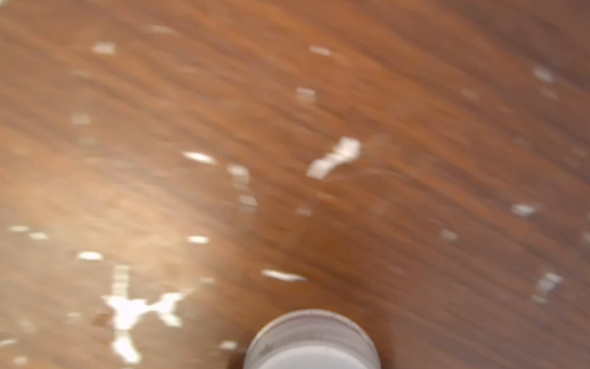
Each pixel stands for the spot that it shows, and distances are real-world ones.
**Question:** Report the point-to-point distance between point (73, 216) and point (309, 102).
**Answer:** 66 mm

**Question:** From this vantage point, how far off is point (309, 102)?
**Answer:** 85 mm

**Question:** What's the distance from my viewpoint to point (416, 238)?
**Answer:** 92 mm

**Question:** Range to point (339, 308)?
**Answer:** 94 mm

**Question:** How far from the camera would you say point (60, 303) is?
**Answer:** 91 mm

